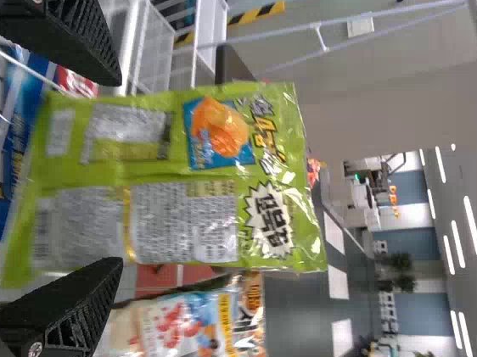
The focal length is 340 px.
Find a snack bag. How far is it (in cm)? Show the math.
Position in the image: (170, 176)
Edges: (23, 189), (306, 175)
Span in pixels = sqrt((306 - 23)**2 + (189 - 175)**2) = 283 px
Actual span ~ 21.7 cm
Depth = focal length * actual span / span in pixels = 340 * 21.7 / 283 = 26.1 cm
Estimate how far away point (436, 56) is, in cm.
136.7
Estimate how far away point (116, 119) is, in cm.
25.9
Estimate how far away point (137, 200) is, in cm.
23.4
